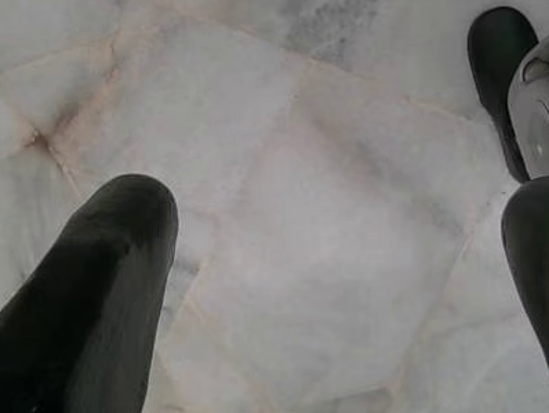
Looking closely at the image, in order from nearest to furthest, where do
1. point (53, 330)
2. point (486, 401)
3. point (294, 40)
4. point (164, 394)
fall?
point (53, 330), point (294, 40), point (486, 401), point (164, 394)

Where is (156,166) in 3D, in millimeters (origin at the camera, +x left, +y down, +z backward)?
(135, -46, -649)

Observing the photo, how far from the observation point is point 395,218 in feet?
1.99

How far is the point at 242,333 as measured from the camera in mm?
692

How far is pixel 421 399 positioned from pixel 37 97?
57.6 centimetres

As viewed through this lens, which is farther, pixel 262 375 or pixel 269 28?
pixel 262 375

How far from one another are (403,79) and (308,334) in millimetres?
318

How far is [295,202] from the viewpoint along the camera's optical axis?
62.4 cm

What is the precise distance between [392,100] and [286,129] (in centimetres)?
11.7

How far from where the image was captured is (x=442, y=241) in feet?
1.98

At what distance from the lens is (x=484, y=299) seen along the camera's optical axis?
2.009 feet

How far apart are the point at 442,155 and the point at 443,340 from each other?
0.22 m

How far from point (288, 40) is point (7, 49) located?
334mm

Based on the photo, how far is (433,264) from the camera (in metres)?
0.61

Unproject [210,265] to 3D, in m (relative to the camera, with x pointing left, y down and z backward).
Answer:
(0.075, 0.070, -0.673)

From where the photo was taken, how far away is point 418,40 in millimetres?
542

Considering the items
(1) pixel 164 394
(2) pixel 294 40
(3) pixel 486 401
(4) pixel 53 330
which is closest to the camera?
(4) pixel 53 330

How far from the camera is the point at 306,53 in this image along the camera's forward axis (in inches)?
22.40

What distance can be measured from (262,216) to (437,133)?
0.21 meters

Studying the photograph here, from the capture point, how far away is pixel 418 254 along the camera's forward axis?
61.4 centimetres

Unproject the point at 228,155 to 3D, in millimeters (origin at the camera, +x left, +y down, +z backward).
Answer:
(50, -57, -622)

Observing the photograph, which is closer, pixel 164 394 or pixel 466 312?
pixel 466 312
